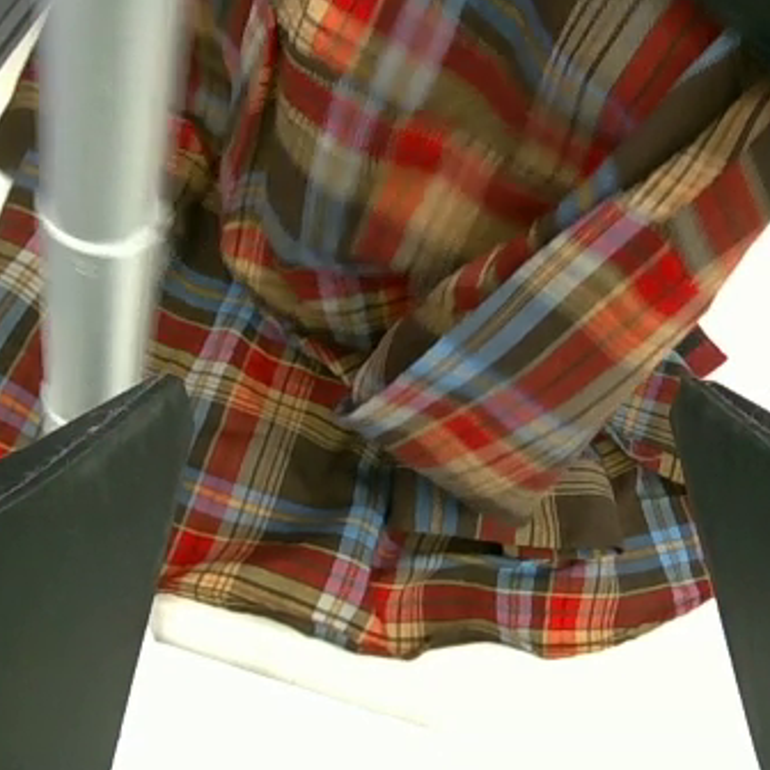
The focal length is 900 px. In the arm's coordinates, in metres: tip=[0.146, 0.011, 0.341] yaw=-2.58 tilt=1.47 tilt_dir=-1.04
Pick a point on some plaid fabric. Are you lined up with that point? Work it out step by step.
Plaid fabric: at (475, 182)
Spot straight below the gripper: (213, 709)
Gap right in the image ≈ 0.048 m
Gap up in the image ≈ 0.147 m
Image right, in the arm's axes = (cos(yaw), sin(yaw)) = (cos(-2.58), sin(-2.58)) = (-0.846, -0.533)
Image up, in the arm's axes = (-sin(yaw), cos(yaw)) = (0.533, -0.846)
Move = gap right × image right + gap up × image up = 0.048 × (-0.846, -0.533) + 0.147 × (0.533, -0.846) = (0.038, -0.150) m
Goal = tip + move = (0.146, 0.011) + (0.038, -0.150) = (0.184, -0.139) m
Length of the move = √(0.038² + (-0.150)²) = 0.155 m
Lined up (within 0.02 m)? 0.155 ≥ 0.02, so no
